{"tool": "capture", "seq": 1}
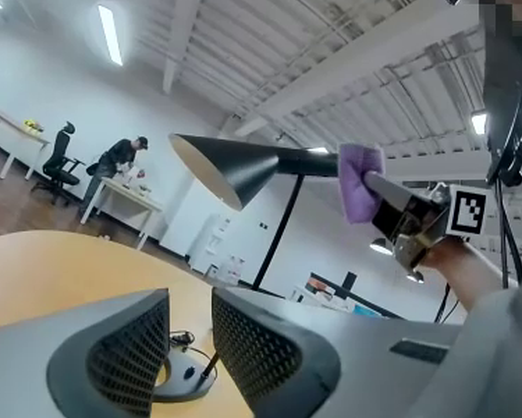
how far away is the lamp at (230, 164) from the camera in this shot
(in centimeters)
It's roughly 26 centimetres from the lens.
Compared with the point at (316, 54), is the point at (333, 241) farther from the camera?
Yep
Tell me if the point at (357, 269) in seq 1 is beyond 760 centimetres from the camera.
Nope
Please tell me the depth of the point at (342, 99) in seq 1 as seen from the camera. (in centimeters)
Approximately 249 centimetres.
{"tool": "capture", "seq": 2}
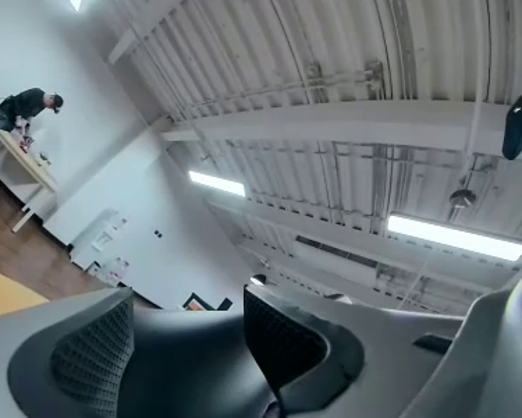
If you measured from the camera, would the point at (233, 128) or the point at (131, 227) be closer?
The point at (233, 128).
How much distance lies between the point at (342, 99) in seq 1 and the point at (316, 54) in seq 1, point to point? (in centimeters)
Estimated: 71 centimetres.
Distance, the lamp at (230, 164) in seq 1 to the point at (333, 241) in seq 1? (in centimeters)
Around 560 centimetres.
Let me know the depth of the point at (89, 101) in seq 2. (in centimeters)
I'd say 222 centimetres.
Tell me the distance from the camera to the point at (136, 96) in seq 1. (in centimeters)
297 centimetres from the camera.
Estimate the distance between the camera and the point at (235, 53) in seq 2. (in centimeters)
I'd estimate 181 centimetres.
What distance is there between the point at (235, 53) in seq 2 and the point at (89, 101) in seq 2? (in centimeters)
Best guess: 242 centimetres.
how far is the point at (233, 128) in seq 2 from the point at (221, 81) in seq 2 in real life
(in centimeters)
The distance is about 61 centimetres.
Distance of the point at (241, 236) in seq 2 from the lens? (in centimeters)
I'd say 561 centimetres.
